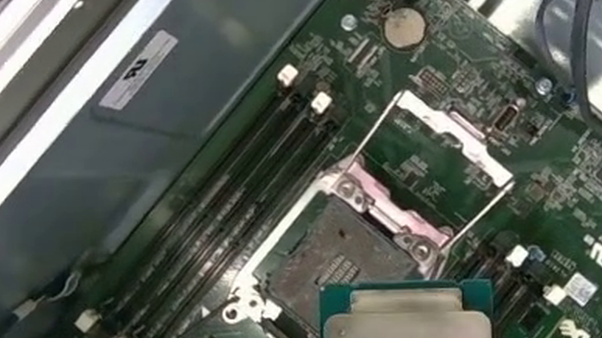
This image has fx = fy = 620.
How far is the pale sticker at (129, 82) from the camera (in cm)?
19.8
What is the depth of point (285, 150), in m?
0.299
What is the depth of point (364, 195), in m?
0.296
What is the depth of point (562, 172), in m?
0.300
